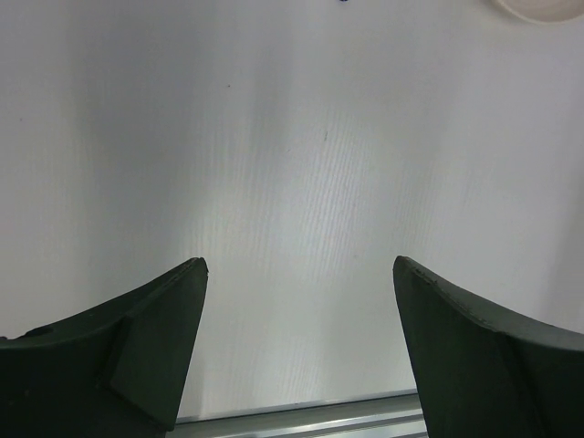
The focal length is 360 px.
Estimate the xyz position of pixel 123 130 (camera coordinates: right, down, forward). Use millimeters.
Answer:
(-121, -62, 248)

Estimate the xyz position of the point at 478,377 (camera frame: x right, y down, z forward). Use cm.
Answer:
(4.0, 3.5, 7.7)

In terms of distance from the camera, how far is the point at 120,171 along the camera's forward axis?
0.838 ft

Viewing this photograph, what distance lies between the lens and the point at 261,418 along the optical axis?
0.365 m

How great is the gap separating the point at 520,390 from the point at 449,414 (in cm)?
3.7

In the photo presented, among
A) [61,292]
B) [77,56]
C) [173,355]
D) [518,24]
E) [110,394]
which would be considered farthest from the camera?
[518,24]

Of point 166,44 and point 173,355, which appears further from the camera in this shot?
point 166,44

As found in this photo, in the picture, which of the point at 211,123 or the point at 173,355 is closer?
the point at 173,355

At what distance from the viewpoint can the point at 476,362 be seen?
7.8 cm

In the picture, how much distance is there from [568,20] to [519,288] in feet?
0.908

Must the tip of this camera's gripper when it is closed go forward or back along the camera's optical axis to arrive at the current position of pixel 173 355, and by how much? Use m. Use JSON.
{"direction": "back", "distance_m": 0.038}

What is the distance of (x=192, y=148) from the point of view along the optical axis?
0.265m

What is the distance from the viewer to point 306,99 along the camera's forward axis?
0.277 m

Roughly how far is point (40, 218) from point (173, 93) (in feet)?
0.425

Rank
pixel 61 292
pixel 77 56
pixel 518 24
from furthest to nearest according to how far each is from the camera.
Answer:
pixel 518 24, pixel 61 292, pixel 77 56

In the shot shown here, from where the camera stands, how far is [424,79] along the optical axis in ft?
0.980

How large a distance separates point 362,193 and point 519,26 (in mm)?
201

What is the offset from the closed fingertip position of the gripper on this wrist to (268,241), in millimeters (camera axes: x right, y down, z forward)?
(-25, -1, 155)

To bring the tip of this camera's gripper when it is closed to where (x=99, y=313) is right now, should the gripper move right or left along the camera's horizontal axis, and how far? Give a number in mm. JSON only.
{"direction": "left", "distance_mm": 50}

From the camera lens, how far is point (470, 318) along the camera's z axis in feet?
0.273

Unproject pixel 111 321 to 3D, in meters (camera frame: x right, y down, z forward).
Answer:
(-0.042, 0.023, 0.081)

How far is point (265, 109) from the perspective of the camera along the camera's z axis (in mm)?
270

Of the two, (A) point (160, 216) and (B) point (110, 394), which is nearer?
(B) point (110, 394)

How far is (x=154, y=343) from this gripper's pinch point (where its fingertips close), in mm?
67

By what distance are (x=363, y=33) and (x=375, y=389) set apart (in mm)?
357

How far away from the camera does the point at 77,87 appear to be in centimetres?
23.3

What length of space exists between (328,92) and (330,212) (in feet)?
0.325
